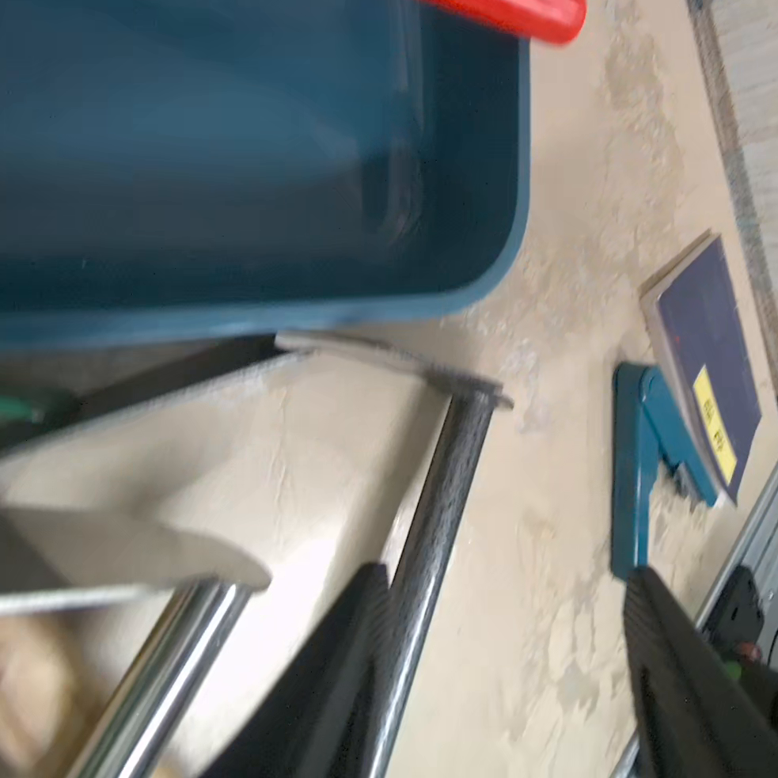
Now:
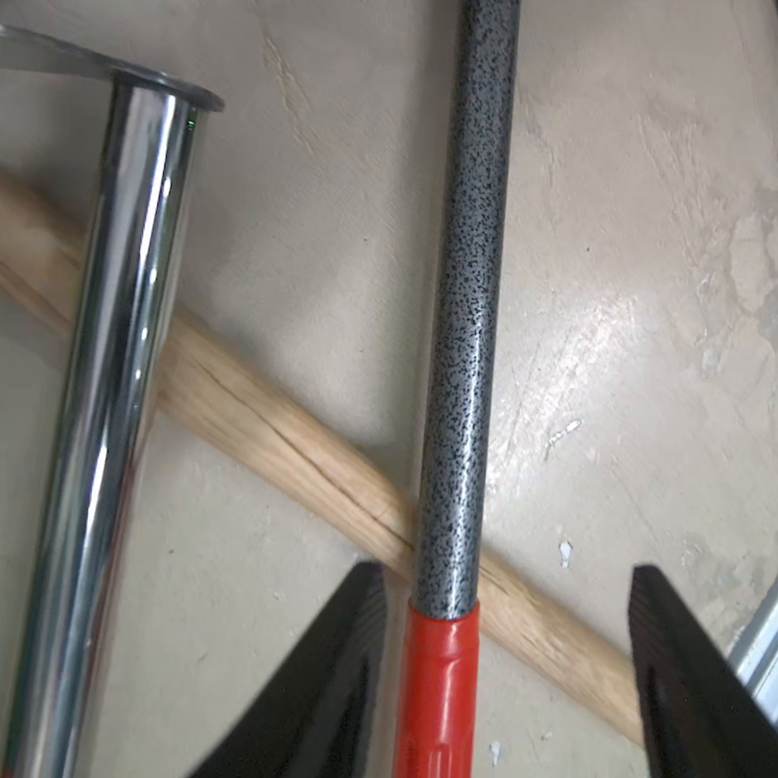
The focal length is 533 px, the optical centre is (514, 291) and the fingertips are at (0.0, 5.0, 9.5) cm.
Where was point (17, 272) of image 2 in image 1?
[16, 708]
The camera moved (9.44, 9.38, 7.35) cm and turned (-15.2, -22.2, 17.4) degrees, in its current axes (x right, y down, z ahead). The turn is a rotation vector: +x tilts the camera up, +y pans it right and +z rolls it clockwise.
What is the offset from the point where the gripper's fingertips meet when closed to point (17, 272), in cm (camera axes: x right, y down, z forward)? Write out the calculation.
In image 1: (16, 708)
Lens distortion: small
Without the rotation = (16, 708) rotated by (15.2, 22.2, -17.4) degrees = (428, 528)
Parallax in x = 428 - 17 = 411 px
Pixels from centre = 428 - 514 = -86 px
Depth = (focal length * move right - pixels from centre * move ahead) / parallax = (533 * 9.44 - (-86) * 7.35) / 411 = (5031.52 - (-632.1)) / 411 = 5663.62 / 411 = 13.8 cm
Right of the camera = (x - centre x) * depth / focal length = (17 - 514) * 13.8 / 533 = -12.9 cm
Down from the camera = (y - centre y) * depth / focal length = (272 - 291) * 13.8 / 533 = -0.5 cm
From the fingertips = (right, down, depth) - fingertips = (-12.9, -0.5, 13.8) - (0.0, 5.0, 9.5) = (-12.9, -5.5, 4.3) cm
If I closed now, would that point be between the fingertips? no
